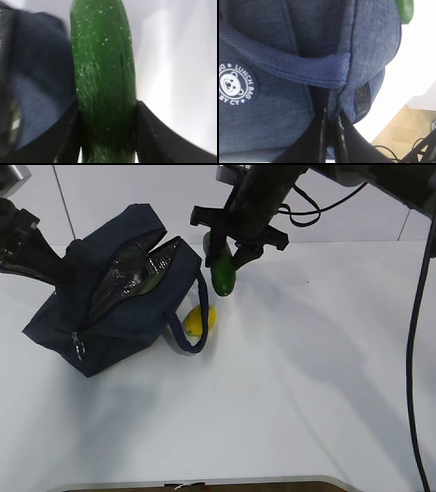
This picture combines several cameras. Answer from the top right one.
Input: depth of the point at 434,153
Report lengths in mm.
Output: Approx. 526 mm.
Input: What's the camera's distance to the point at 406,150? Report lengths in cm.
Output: Approx. 157.0 cm.
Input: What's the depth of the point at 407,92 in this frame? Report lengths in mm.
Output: Approx. 430 mm.
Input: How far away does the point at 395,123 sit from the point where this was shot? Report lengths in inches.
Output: Approx. 59.7 in.
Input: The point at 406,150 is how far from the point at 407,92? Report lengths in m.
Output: Approx. 1.415 m.
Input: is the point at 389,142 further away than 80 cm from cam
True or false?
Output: True.
